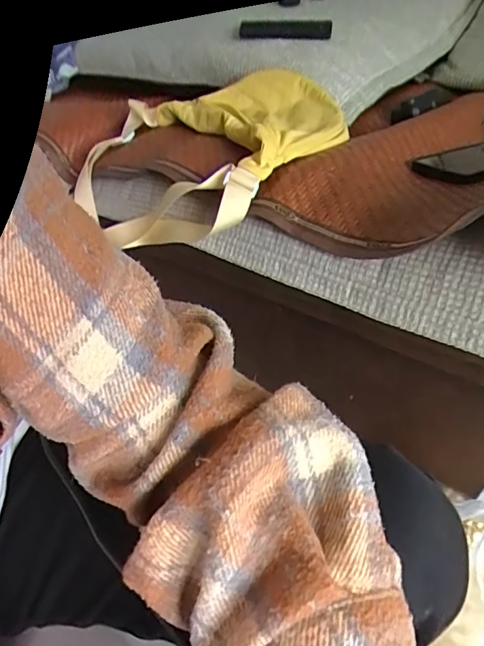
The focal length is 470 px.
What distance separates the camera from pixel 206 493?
7.15 inches

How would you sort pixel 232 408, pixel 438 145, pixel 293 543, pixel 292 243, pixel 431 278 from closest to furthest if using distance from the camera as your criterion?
1. pixel 293 543
2. pixel 232 408
3. pixel 431 278
4. pixel 292 243
5. pixel 438 145

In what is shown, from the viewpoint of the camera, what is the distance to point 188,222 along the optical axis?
24.24 inches

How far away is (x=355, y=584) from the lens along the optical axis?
0.177 m

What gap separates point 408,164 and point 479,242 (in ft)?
0.639

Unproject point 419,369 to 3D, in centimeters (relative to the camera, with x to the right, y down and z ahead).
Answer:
(19.6, 5.1, 52.1)

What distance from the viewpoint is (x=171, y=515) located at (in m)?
0.186

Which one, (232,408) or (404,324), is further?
(404,324)

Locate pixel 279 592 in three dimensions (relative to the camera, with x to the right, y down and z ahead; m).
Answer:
(0.014, 0.099, 0.173)

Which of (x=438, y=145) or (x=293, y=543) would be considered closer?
(x=293, y=543)

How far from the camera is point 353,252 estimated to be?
0.492m

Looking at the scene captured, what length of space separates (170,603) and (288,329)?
480 millimetres

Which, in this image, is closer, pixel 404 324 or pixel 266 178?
pixel 404 324

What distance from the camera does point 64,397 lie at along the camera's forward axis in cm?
20.0

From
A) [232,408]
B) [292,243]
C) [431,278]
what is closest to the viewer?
[232,408]

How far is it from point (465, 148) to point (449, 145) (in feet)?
0.141

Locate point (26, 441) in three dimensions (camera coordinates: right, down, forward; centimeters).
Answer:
(-16.8, 9.3, 36.9)

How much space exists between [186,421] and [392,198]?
0.414m

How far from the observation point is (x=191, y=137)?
0.701m

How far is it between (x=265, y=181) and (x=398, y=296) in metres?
0.220

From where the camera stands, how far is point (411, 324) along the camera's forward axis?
464mm

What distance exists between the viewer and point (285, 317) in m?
0.641

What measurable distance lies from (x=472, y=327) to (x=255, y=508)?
0.329m
